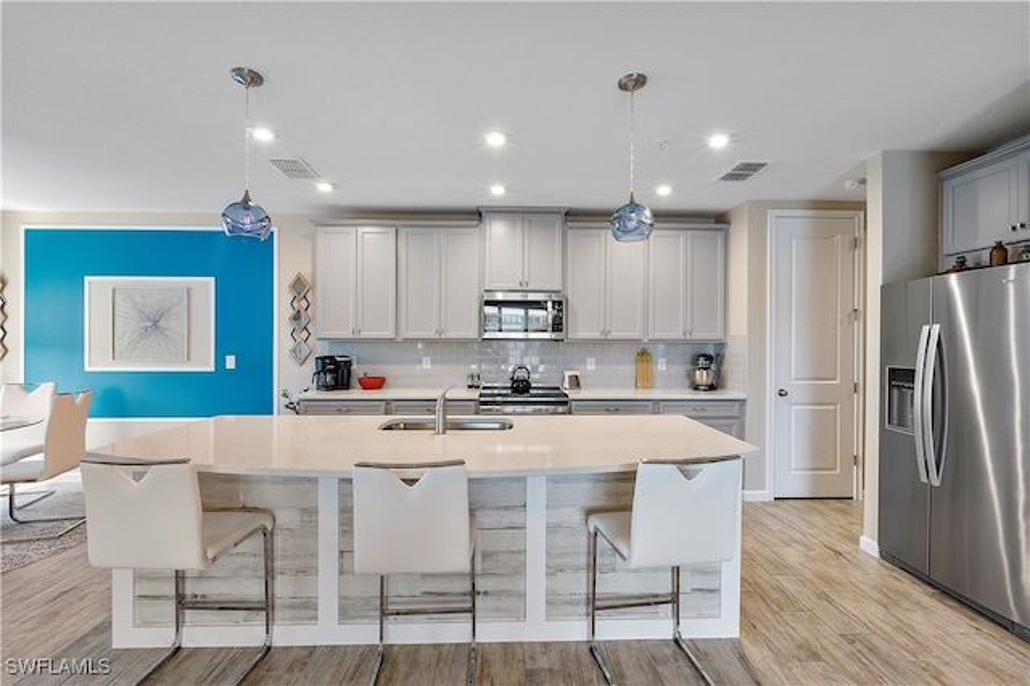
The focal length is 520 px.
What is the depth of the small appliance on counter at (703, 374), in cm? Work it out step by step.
Edge pixels: (705, 353), (704, 390)
Real span ≈ 36.2 cm
Span in the image = sqrt((705 - 704)^2 + (390 - 353)^2) = 37 px
Distance from the camera = focal length * real span / span in the image = 520 * 36.2 / 37 = 508.8 cm
